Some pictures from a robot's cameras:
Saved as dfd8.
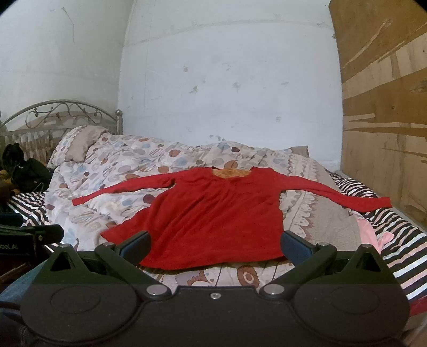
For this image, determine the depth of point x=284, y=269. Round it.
Approximately 1 foot.
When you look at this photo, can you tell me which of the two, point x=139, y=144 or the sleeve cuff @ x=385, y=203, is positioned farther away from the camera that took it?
Point x=139, y=144.
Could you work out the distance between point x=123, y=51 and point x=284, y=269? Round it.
Approximately 9 feet.
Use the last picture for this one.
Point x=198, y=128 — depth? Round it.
Approximately 6 feet.
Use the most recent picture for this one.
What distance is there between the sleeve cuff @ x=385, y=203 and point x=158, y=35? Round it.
Approximately 8 feet.
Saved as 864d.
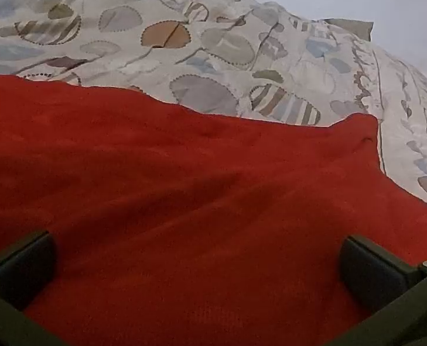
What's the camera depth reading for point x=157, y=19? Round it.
Approximately 2 feet.
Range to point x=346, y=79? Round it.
Approximately 2 feet.
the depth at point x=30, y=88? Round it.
Approximately 1 foot.
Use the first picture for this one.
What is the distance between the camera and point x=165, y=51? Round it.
Approximately 6 feet.
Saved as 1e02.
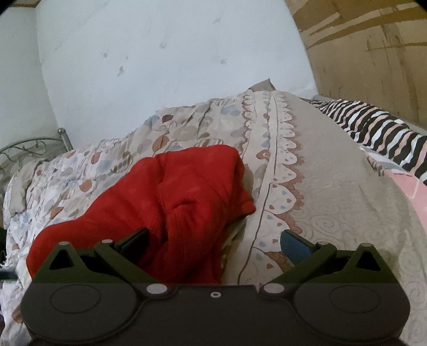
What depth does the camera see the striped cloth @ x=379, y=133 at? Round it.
Approximately 1 foot.
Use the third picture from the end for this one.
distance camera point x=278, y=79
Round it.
Approximately 5 feet.
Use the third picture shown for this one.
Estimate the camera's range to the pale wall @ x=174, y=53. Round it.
Approximately 4 feet.
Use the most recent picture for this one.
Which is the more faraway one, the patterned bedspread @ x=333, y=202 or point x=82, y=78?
Point x=82, y=78.
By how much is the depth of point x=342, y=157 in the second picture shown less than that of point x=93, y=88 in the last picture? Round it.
4 feet.
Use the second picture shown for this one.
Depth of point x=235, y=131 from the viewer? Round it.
Approximately 1 foot.
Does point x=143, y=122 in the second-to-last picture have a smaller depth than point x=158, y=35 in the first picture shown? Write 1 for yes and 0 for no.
1
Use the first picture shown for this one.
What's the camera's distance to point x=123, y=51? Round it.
Approximately 6 feet.
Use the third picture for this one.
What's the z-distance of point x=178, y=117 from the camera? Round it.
Approximately 2 feet.
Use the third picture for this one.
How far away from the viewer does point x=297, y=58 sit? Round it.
Approximately 4 feet.
